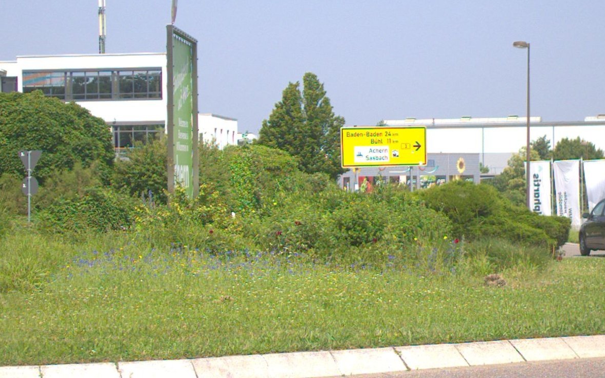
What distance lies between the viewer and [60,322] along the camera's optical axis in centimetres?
1374

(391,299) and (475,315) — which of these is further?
(391,299)

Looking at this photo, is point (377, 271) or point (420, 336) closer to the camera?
point (420, 336)

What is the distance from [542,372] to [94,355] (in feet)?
10.2

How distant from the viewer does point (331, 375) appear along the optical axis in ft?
39.2

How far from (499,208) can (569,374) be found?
1573 cm

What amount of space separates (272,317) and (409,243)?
4909 millimetres

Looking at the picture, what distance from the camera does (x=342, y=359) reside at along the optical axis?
12113mm

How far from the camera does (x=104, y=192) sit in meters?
56.9

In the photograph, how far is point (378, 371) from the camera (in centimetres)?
1212

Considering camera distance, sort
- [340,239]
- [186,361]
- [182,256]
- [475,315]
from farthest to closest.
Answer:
[340,239] → [182,256] → [475,315] → [186,361]

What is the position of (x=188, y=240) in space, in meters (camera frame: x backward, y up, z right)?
(-19.14, -0.56, -1.24)

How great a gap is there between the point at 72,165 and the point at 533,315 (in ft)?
149

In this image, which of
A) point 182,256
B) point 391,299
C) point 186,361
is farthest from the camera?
point 182,256

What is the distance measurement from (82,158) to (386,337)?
47.0 m

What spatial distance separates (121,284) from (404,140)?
3266cm

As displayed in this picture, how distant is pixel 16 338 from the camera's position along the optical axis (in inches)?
495

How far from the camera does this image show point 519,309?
15.3 metres

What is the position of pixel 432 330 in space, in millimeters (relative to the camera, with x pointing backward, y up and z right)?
(-13287, -1065, 983)

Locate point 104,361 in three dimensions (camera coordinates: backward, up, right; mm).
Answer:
(-11702, -1138, -1318)

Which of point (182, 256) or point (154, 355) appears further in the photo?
point (182, 256)

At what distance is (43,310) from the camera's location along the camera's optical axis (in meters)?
14.6

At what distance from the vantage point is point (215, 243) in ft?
62.9
